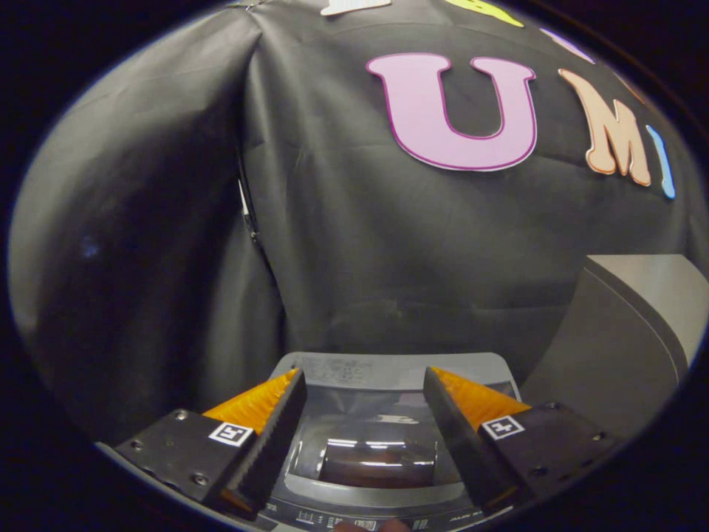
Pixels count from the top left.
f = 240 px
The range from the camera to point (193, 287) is 314 mm.
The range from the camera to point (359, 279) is 438 mm.
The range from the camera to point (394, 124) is 315 mm.
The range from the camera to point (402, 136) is 323 mm.
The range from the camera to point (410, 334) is 469 mm.
